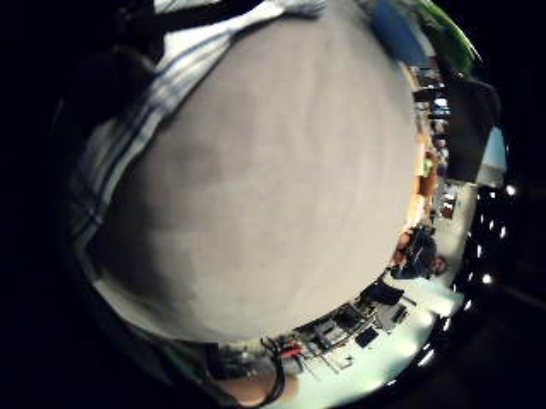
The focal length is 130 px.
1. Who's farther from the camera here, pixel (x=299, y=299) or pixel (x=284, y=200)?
pixel (x=299, y=299)
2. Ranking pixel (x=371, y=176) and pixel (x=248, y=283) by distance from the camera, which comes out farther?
pixel (x=371, y=176)
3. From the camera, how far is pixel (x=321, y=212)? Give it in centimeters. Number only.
8.3
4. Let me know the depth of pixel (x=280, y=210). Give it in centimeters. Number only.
7.1
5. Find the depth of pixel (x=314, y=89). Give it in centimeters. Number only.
6.7
